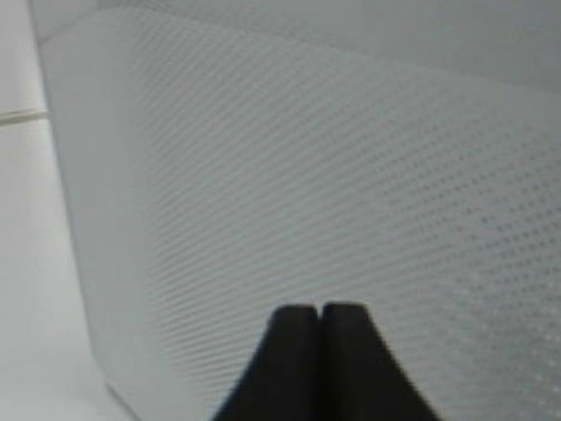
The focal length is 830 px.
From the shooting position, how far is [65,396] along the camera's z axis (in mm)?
351

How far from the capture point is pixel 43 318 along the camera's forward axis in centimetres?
38.7

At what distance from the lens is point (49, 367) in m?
0.363

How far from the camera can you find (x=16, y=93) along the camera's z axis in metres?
0.550

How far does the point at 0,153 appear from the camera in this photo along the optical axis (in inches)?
19.50

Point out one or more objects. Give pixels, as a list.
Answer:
- microwave door [460,154]

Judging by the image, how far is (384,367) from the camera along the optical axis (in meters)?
0.098

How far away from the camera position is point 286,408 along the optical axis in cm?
9.0
